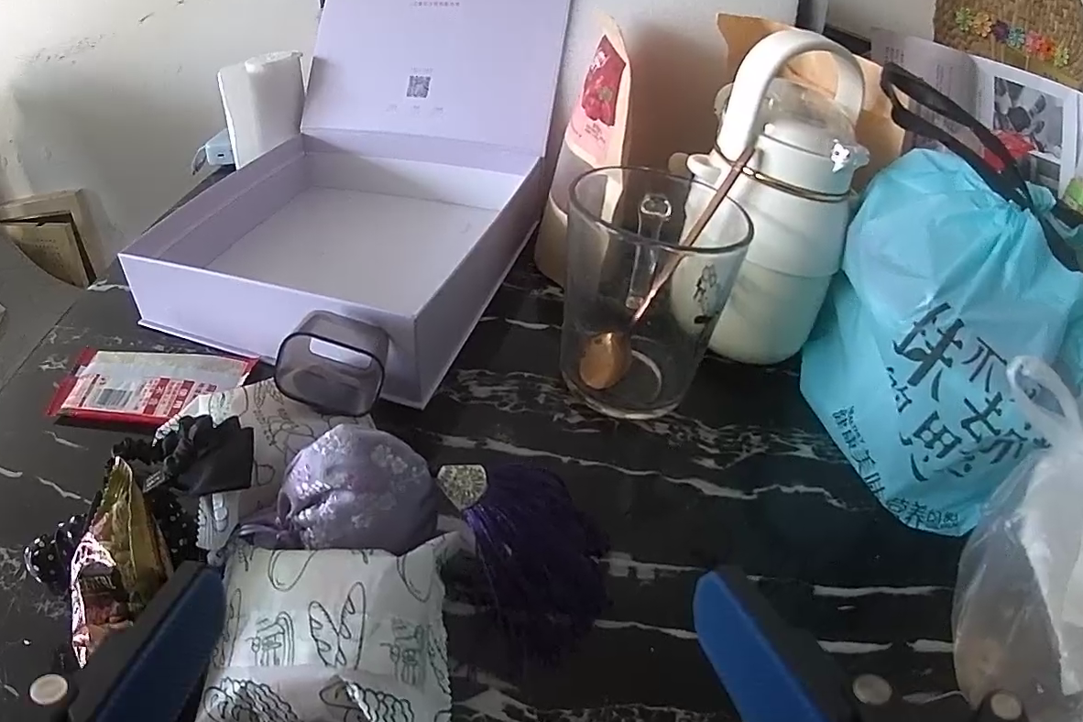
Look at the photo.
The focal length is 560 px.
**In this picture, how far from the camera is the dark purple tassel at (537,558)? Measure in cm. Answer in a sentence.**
Relative to the camera, the dark purple tassel at (537,558) sits at a depth of 20.7 cm.

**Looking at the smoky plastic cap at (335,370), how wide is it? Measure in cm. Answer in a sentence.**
In reality, the smoky plastic cap at (335,370) is 5.0 cm wide.

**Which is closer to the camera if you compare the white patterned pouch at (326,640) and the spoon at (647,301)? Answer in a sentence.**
Depth-wise, of the white patterned pouch at (326,640) and the spoon at (647,301), the nearer is the white patterned pouch.

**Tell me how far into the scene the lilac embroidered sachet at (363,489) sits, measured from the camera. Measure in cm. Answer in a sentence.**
From the lens, the lilac embroidered sachet at (363,489) is about 20.1 cm away.

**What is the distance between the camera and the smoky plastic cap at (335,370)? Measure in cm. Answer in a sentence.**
The smoky plastic cap at (335,370) has a depth from the camera of 24.0 cm.

